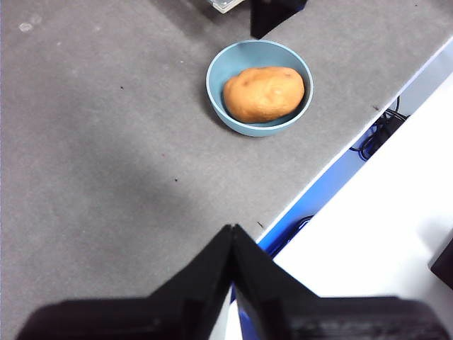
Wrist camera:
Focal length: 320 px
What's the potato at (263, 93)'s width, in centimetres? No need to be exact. Something like 6 cm.
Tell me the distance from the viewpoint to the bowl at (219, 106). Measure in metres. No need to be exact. Looks like 0.38 m.
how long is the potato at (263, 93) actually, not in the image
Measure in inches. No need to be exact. 4 in.
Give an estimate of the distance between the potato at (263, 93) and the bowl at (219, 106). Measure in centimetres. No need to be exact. approx 6 cm
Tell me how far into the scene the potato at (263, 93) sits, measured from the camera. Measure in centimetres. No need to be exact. About 35 cm from the camera.
